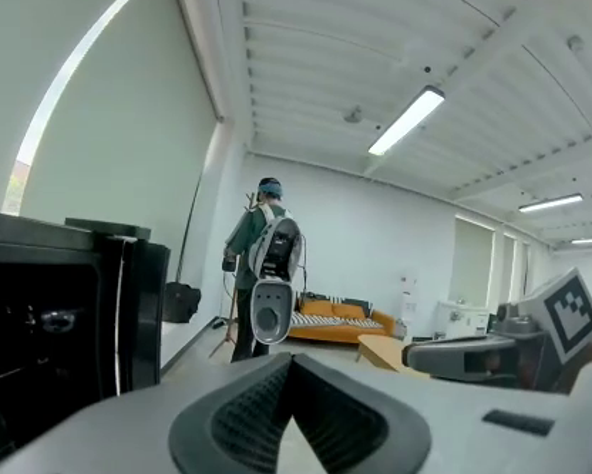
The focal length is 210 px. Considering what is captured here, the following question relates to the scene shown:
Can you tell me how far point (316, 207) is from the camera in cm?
340.8

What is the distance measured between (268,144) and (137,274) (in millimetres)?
3442

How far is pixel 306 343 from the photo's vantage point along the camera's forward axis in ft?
8.865

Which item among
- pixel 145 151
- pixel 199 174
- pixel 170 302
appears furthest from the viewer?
pixel 199 174

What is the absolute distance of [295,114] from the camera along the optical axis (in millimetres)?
2553

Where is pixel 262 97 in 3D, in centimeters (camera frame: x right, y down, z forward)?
(-38.7, -166.0, 229.9)

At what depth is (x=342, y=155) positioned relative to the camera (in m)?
3.412

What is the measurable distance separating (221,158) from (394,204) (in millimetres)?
2905

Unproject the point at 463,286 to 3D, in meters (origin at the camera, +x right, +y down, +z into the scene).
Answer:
(3.370, 0.959, 3.622)

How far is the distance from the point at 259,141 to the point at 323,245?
1945 mm

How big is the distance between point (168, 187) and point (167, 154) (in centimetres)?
26.3

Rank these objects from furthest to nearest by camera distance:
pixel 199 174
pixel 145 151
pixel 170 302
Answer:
1. pixel 199 174
2. pixel 170 302
3. pixel 145 151

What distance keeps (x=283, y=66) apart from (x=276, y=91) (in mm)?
390

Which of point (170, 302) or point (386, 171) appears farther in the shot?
point (386, 171)

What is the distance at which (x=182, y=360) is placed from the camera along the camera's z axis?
1.631 meters

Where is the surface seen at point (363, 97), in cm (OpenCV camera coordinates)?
(72.5, -150.7, 205.1)

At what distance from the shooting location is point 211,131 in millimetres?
2165

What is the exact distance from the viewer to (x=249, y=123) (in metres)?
2.735

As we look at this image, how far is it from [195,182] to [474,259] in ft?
16.868

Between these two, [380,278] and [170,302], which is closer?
[170,302]

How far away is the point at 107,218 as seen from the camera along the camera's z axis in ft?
3.005

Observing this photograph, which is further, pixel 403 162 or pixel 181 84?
pixel 403 162

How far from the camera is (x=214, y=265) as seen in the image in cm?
246.4
